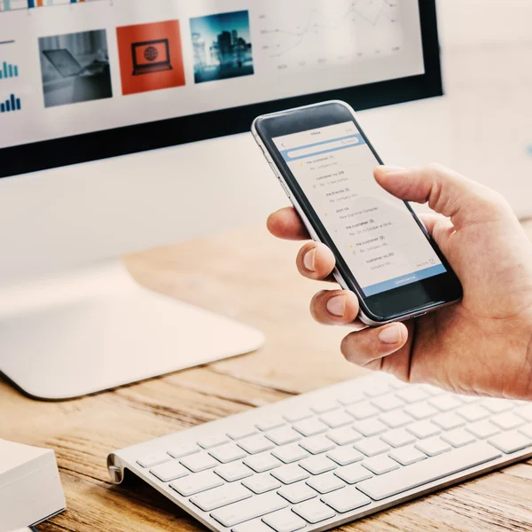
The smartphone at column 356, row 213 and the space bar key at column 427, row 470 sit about 16.3 centimetres from each other.
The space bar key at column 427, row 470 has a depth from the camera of 74.6 centimetres.
